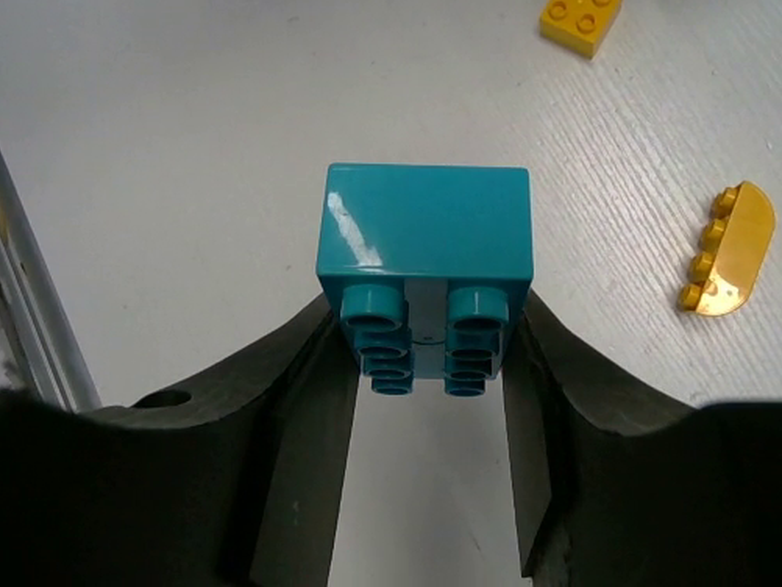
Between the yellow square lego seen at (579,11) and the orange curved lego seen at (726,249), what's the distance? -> ~137 millimetres
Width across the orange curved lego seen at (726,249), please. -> ~29 millimetres
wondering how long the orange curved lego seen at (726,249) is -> ~62 millimetres
